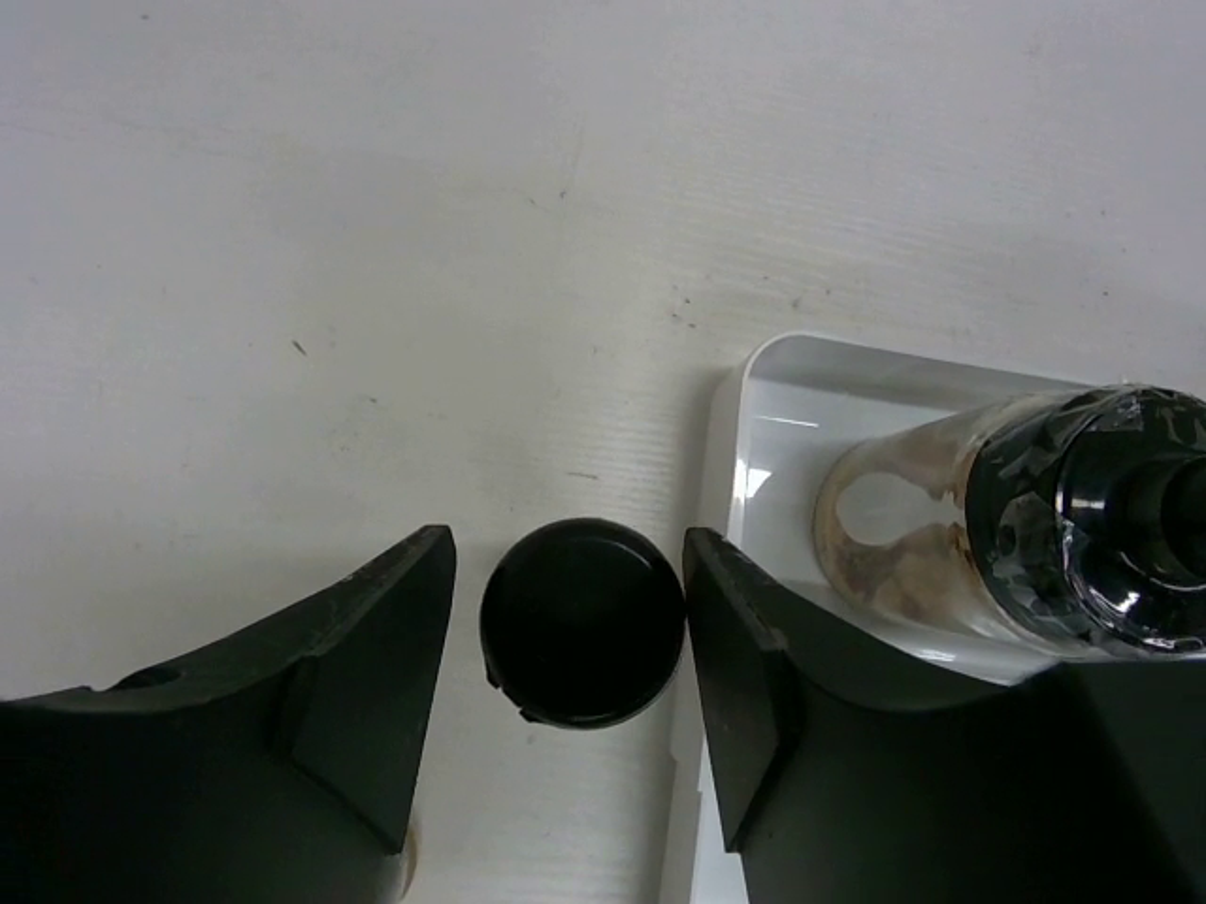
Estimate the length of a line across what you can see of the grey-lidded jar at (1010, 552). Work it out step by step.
Physical size ≈ 5.7 cm
Opposite edges: (1010, 400), (1010, 641)
Size in pixels = 641 - 400 = 241 px
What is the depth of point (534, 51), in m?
0.265
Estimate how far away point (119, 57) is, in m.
0.253
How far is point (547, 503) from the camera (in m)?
0.248
